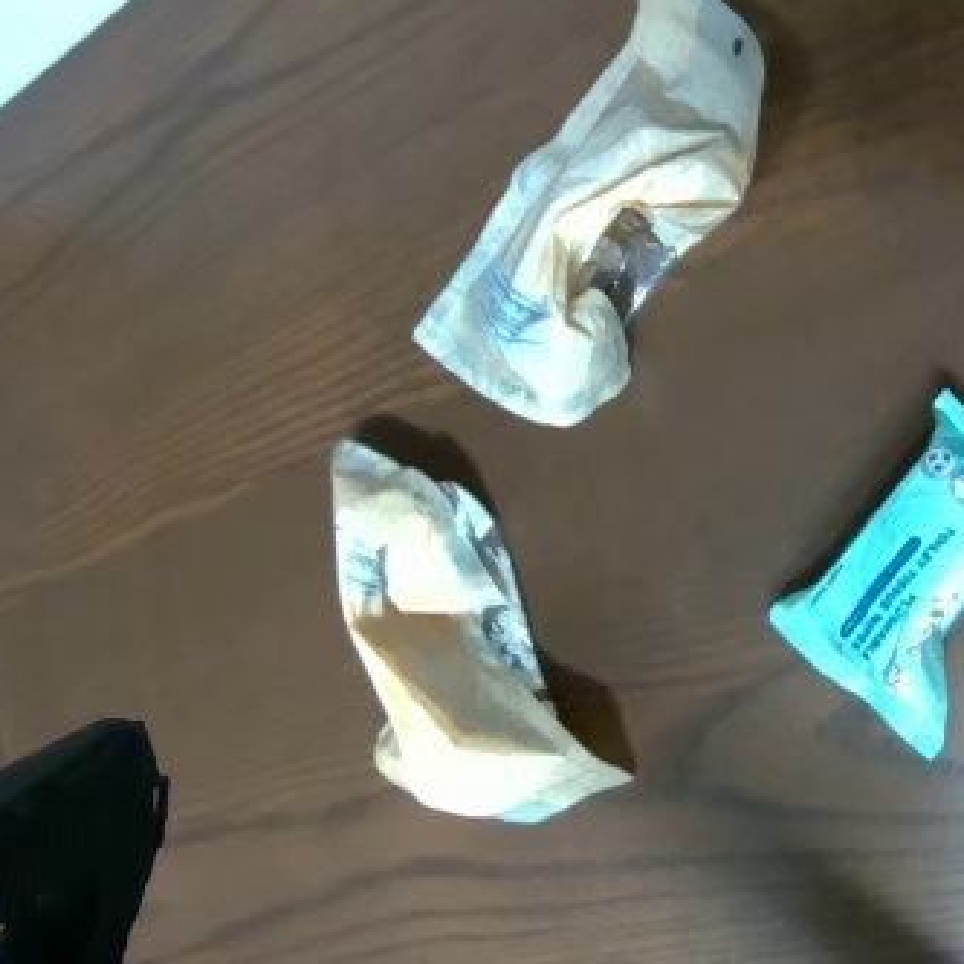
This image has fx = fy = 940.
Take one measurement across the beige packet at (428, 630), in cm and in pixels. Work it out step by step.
Actual span ~ 20.8 cm
Opposite edges: (333, 452), (529, 820)
Span in the image = sqrt((529 - 333)**2 + (820 - 452)**2) = 417 px
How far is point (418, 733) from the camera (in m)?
0.436
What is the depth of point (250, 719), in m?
0.561
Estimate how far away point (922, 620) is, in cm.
35.1
